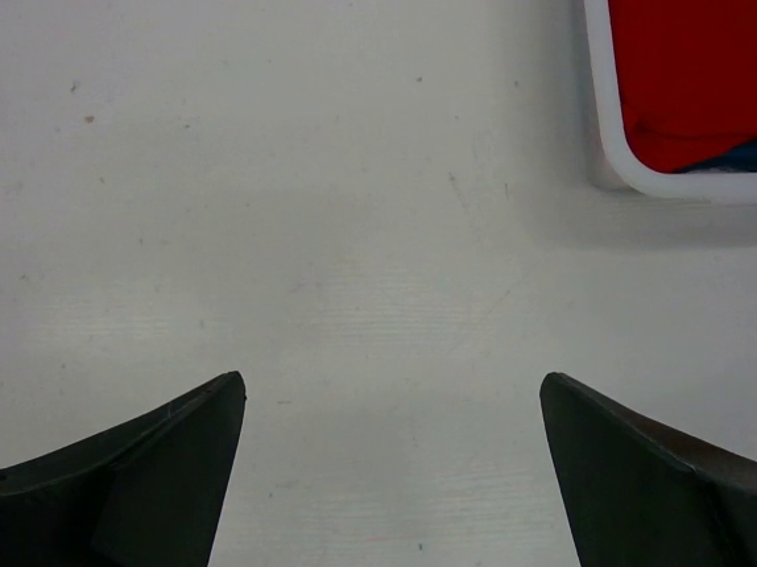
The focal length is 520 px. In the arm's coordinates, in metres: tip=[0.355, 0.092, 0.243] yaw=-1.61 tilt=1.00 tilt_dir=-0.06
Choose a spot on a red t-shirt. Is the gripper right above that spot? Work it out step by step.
Red t-shirt: at (703, 73)
Spot straight below the gripper: (382, 386)
Offset right in the picture ≈ 0.226 m
Offset up in the picture ≈ 0.221 m
Picture right, in the arm's axes = (cos(yaw), sin(yaw)) = (cos(-1.61), sin(-1.61)) = (-0.039, -0.999)
Picture up, in the arm's axes = (-sin(yaw), cos(yaw)) = (0.999, -0.039)
Move = offset right × picture right + offset up × picture up = 0.226 × (-0.039, -0.999) + 0.221 × (0.999, -0.039) = (0.212, -0.234) m
Goal = tip + move = (0.355, 0.092) + (0.212, -0.234) = (0.567, -0.142) m
Length of the move = √(0.212² + (-0.234)²) = 0.316 m
Lined up (within 0.02 m)? 0.316 ≥ 0.02, so no
